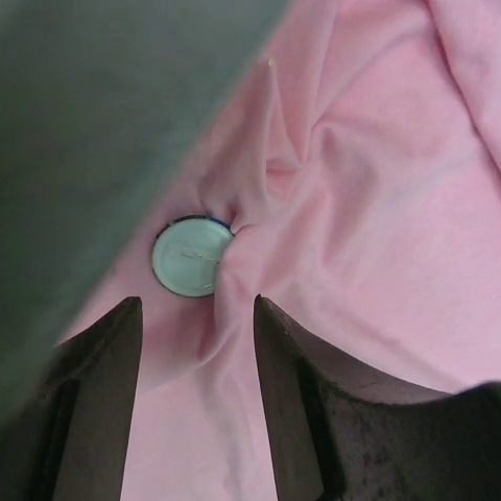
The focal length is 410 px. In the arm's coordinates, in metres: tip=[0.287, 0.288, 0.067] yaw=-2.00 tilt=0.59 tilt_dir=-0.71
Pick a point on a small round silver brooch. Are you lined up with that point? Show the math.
Small round silver brooch: pixel (190, 257)
Going straight down, the gripper lands at: (180, 263)
Error right in the picture ≈ 0.004 m
Error up in the picture ≈ 0.003 m
Picture right, in the arm's axes = (cos(yaw), sin(yaw)) = (cos(-2.00), sin(-2.00)) = (-0.416, -0.909)
Picture up, in the arm's axes = (-sin(yaw), cos(yaw)) = (0.909, -0.416)
Move = error right × picture right + error up × picture up = 0.004 × (-0.416, -0.909) + 0.003 × (0.909, -0.416) = (0.001, -0.005) m
New position = tip + move = (0.287, 0.288) + (0.001, -0.005) = (0.288, 0.283) m
Length of the move = √(0.001² + (-0.005)²) = 0.005 m
Lined up (within 0.02 m)? 0.005 < 0.02, so yes
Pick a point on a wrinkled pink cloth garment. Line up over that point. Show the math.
Wrinkled pink cloth garment: pixel (381, 262)
Going straight down, the gripper lands at: (180, 263)
Error right in the picture ≈ 0.105 m
Error up in the picture ≈ -0.006 m
Picture right, in the arm's axes = (cos(yaw), sin(yaw)) = (cos(-2.00), sin(-2.00)) = (-0.416, -0.909)
Picture up, in the arm's axes = (-sin(yaw), cos(yaw)) = (0.909, -0.416)
Move = error right × picture right + error up × picture up = 0.105 × (-0.416, -0.909) + (-0.006) × (0.909, -0.416) = (-0.049, -0.093) m
New position = tip + move = (0.287, 0.288) + (-0.049, -0.093) = (0.238, 0.195) m
Length of the move = √((-0.049)² + (-0.093)²) = 0.105 m
Lined up before the move (within 0.02 m)? 0.105 ≥ 0.02, so no
